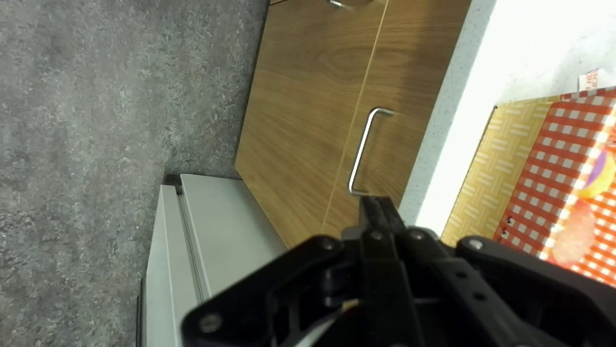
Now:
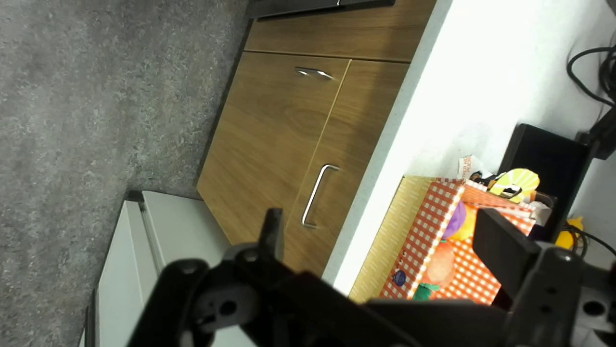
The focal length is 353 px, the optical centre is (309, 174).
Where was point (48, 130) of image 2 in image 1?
[77, 117]
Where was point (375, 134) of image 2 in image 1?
[444, 52]
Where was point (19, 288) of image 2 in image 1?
[74, 280]
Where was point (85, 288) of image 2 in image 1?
[137, 277]
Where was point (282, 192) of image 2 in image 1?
[323, 156]
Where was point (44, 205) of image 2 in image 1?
[86, 195]
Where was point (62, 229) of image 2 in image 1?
[106, 219]
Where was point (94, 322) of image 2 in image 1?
[143, 312]
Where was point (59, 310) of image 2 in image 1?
[115, 300]
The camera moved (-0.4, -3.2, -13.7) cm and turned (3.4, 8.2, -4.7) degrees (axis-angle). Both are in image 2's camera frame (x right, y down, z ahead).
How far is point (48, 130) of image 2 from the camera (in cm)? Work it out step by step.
In image 1: (77, 117)
Lens distortion: small
Corrected for the turn = (77, 117) rotated by (-3.4, -8.2, 4.7) degrees = (5, 110)
Disparity in x = 5 - 48 = -43 px
Pixels from centre = 5 - 309 = -304 px
Depth = (focal length * move right - pixels from centre * move ahead) / disparity = (353 * (-0.4) - (-304) * (-13.7)) / (-43) = (-141.2 - 4164.8) / (-43) = -4306 / (-43) = 100.1 cm
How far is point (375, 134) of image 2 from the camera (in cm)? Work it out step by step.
In image 1: (444, 52)
Lens distortion: small
Corrected for the turn = (444, 52) rotated by (-3.4, -8.2, 4.7) degrees = (395, 88)
Disparity in y = 88 - 134 = -46 px
Pixels from centre = 88 - 174 = -86 px
Depth = (focal length * move down - pixels from centre * move ahead) / disparity = (353 * (-3.2) - (-86) * (-13.7)) / (-46) = (-1129.6 - 1178.2) / (-46) = -2307.8 / (-46) = 50.2 cm
